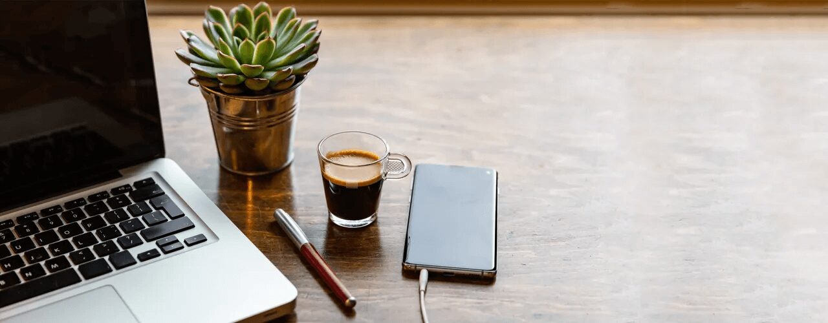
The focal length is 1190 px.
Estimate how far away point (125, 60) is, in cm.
99.5
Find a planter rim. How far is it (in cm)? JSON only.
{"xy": [253, 97], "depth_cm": 100.8}
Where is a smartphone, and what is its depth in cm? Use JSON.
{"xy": [453, 221], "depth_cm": 100.6}
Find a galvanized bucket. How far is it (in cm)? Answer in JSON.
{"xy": [253, 129], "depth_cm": 103.5}
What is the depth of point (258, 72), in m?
1.000
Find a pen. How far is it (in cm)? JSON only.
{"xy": [314, 257], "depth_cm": 96.6}
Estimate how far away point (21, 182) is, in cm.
98.4
